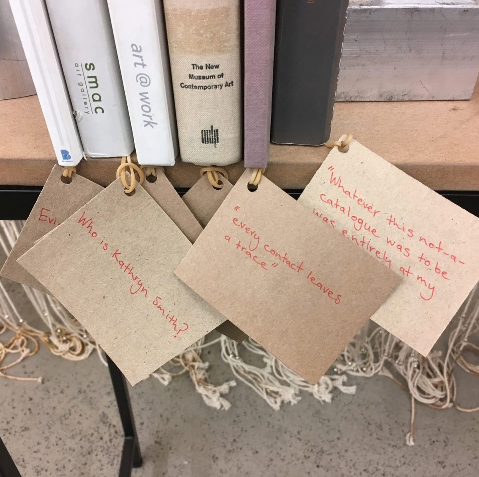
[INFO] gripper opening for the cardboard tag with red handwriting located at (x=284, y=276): 7.8 centimetres
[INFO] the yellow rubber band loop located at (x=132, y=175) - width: 1.6 centimetres
